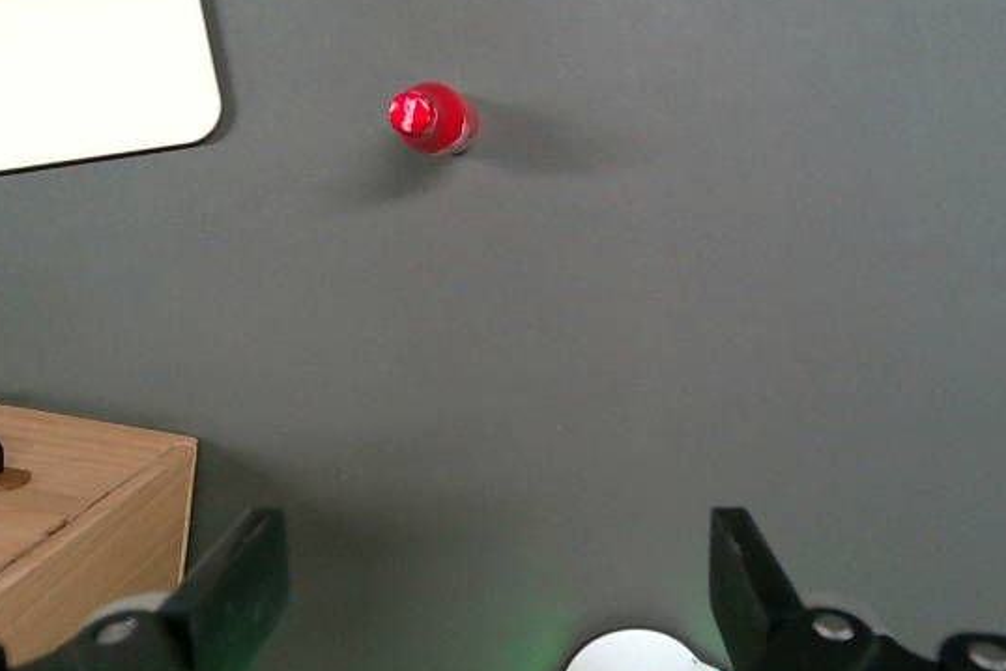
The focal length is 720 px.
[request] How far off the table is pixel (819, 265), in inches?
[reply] 0.0
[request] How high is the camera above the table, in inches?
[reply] 25.5
